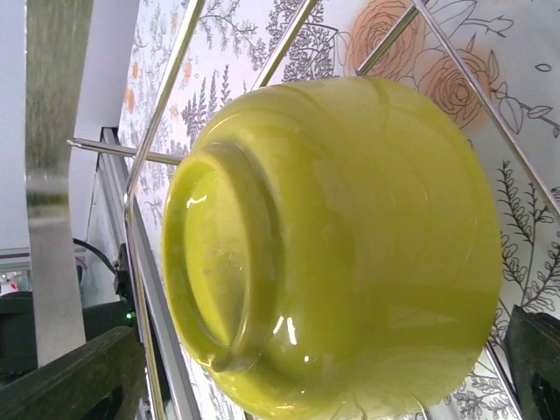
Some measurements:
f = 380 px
How far is the surface at (376,26) from the surface at (346,188) in centimetres? Round it. Digits only. Answer: 11
Need depth of the surface at (361,46) from the camera. Use centimetres. Round it. Digits only. Answer: 16
does the camera sit more than 6 cm from the surface at (559,180)
Yes or no? Answer: Yes
what's the real distance the surface at (281,342) to the surface at (350,127)
Use centimetres. Round it. Digits only. Answer: 5
What's the straight distance from the surface at (312,267) over to the surface at (559,180) in centimetres? Round it. Digits only. Answer: 8
What's the z-distance of the surface at (350,127) from the camera in centimetres? Round it. Digits only. Answer: 8
